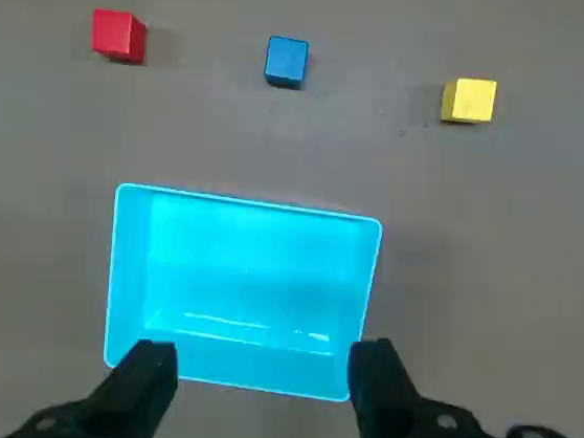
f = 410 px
- what depth is the yellow block located at 469,101 at
- About 50.4 centimetres
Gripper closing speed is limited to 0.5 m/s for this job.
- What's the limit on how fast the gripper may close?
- 0.5 m/s
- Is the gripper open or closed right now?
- The gripper is open.
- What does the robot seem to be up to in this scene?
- It seems to be getting ready to put small items into a container.
- What distance is the point at 575,53 from the camera at?
- About 53.6 centimetres
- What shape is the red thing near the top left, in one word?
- Cube
- What's the camera's distance to the blue block located at 285,60?
- About 49.8 centimetres
